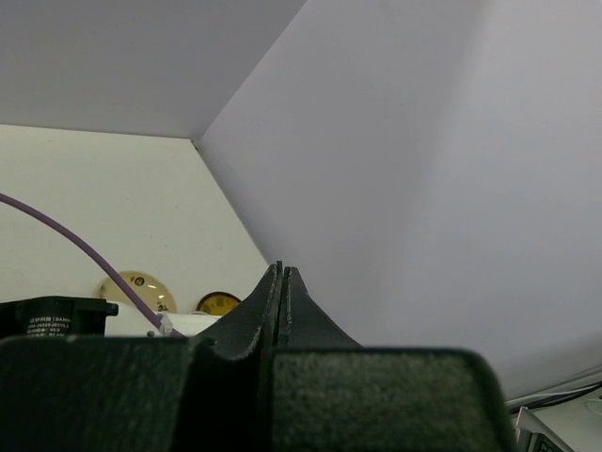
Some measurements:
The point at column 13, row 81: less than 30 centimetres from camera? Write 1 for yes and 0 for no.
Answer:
0
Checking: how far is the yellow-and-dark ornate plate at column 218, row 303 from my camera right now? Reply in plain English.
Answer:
Looks like 81.1 centimetres.
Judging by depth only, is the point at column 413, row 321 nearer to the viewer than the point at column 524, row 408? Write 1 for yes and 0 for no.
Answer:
0
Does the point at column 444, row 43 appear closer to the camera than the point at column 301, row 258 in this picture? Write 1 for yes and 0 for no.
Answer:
1
